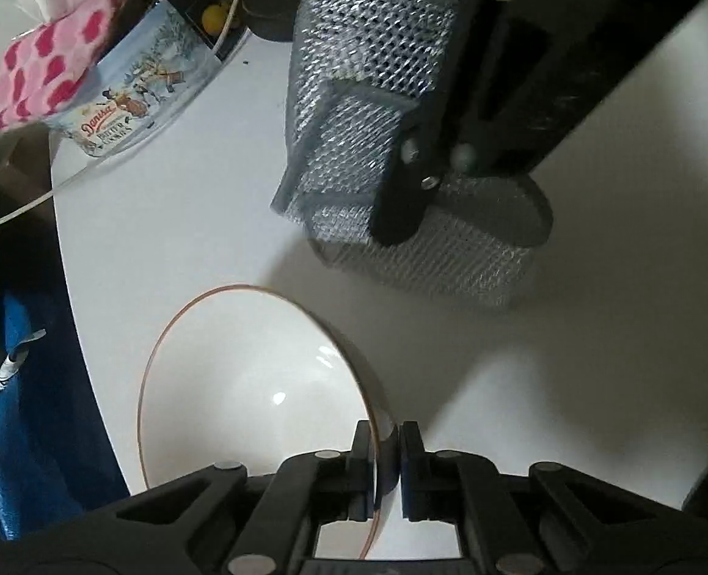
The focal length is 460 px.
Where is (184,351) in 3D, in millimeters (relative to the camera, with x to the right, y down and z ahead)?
(-66, 24, 168)

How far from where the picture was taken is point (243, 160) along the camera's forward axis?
0.290m

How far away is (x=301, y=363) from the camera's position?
18.8 centimetres

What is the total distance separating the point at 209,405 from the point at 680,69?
12.21 inches

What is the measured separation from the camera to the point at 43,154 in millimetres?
430

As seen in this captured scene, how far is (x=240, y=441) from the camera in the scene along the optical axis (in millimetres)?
187

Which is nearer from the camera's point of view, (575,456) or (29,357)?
(575,456)

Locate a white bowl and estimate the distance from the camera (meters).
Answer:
(250,391), 0.188 meters

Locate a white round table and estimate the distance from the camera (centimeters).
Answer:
(604,312), 17.6 centimeters

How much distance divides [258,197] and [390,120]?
162 millimetres

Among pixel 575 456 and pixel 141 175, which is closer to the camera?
pixel 575 456

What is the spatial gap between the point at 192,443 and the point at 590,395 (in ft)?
0.548

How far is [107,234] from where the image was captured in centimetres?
32.8

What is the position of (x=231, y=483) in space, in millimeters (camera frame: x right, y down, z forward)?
(-25, 38, 82)

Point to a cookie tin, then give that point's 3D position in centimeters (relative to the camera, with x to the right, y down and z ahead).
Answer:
(146,92), at (-16.8, -15.8, 31.4)

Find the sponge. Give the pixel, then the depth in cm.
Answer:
(366, 80), 12.0 cm

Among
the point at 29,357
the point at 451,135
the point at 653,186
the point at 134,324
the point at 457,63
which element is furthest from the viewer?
the point at 29,357

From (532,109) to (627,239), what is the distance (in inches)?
5.34

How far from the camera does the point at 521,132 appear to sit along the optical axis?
0.290 ft

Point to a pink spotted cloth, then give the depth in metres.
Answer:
(42, 68), 0.269 metres

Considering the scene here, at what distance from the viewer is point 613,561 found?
49mm

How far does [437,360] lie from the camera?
0.651ft
